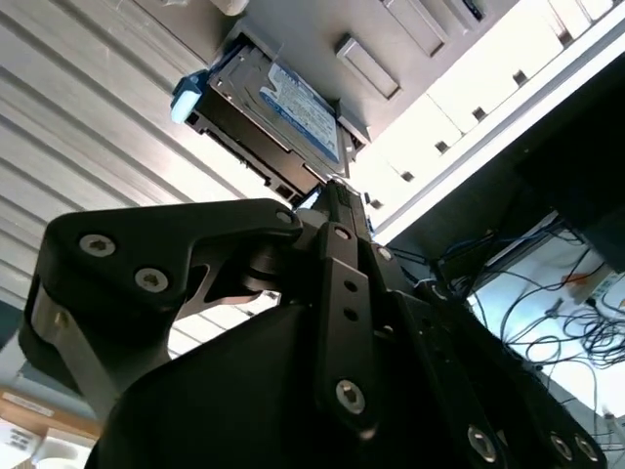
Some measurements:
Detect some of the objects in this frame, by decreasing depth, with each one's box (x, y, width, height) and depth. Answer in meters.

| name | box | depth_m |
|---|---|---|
| black cable | [525, 335, 55, 30] | 1.526 |
| black cable | [439, 219, 139, 42] | 1.316 |

